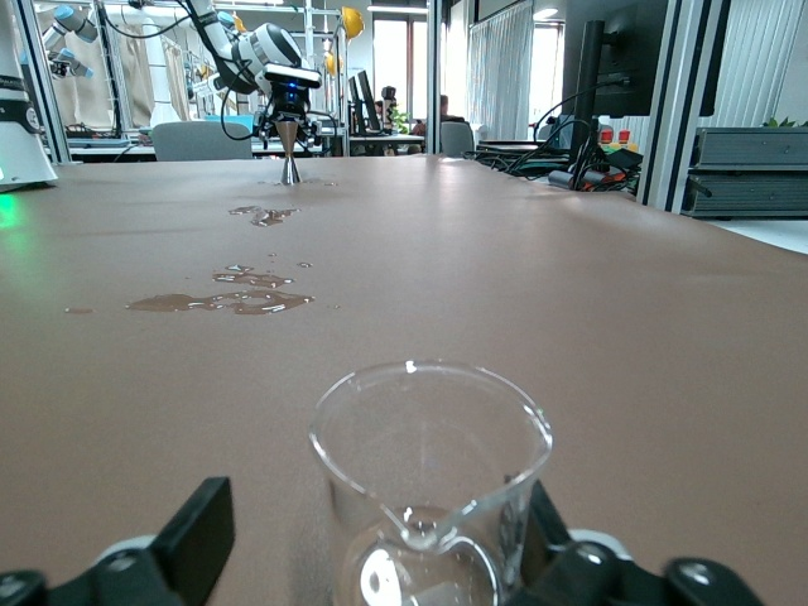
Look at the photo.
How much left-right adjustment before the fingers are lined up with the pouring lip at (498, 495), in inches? It comes to 1.6 in right.
